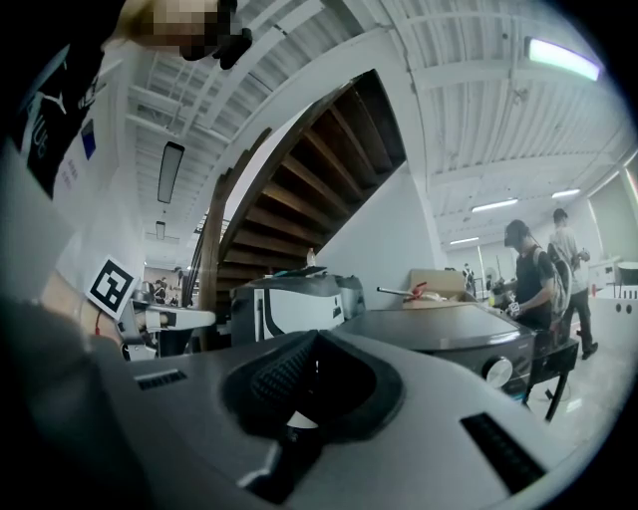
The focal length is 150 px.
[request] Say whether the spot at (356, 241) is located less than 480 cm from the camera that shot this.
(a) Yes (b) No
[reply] (a)
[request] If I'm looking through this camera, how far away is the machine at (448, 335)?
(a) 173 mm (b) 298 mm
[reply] (b)
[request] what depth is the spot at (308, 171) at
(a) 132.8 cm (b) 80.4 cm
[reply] (a)
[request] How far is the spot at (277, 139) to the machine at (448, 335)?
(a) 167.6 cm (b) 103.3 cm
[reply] (a)
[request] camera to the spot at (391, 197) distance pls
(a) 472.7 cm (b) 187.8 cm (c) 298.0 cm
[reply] (b)
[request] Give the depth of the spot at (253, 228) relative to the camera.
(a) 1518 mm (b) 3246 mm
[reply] (a)
